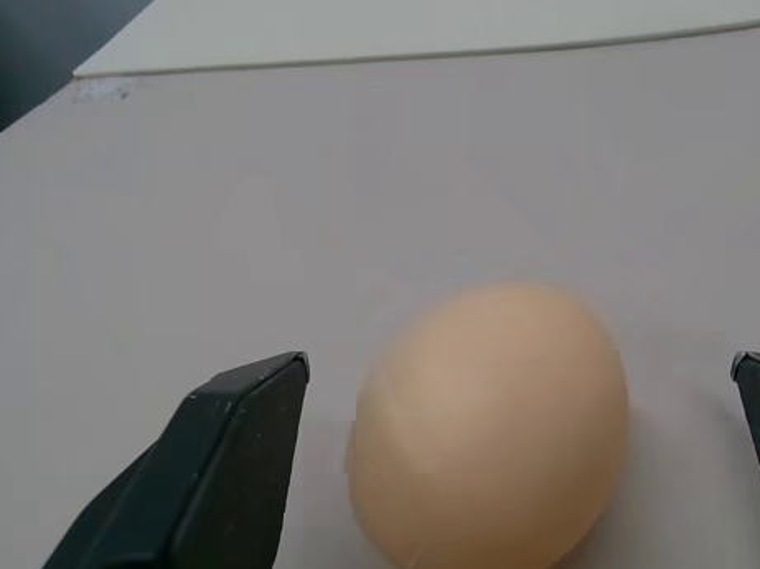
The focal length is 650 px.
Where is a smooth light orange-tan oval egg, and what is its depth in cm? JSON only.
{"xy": [488, 449], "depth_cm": 8.6}
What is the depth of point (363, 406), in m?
0.097
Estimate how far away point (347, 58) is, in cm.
24.4
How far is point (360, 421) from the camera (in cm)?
9.7
